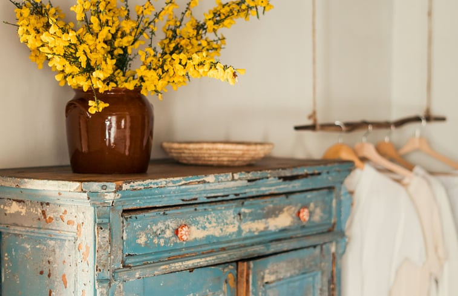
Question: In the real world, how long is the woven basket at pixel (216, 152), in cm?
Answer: I'd guess 32.3 cm.

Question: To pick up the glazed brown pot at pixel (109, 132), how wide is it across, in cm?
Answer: It measures about 22.2 cm.

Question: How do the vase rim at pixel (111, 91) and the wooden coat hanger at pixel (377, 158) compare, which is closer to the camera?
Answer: It's the vase rim.

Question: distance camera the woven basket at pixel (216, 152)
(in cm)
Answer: Depth: 268.6 cm.

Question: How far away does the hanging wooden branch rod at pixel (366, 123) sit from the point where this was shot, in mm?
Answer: The camera is 3392 mm from the hanging wooden branch rod at pixel (366, 123).

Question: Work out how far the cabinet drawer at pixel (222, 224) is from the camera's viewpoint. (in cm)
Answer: 249.3 cm, roughly.

